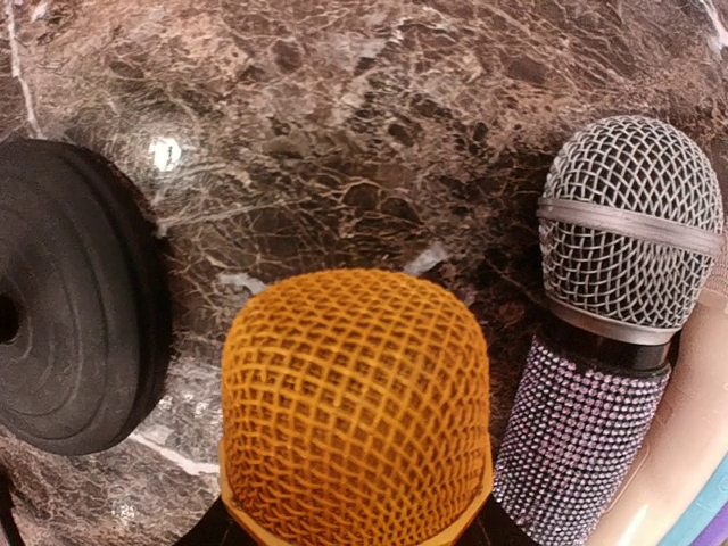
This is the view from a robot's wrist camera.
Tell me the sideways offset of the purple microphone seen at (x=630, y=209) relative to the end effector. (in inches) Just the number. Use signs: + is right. 2.2
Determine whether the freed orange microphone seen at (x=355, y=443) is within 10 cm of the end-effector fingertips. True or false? true
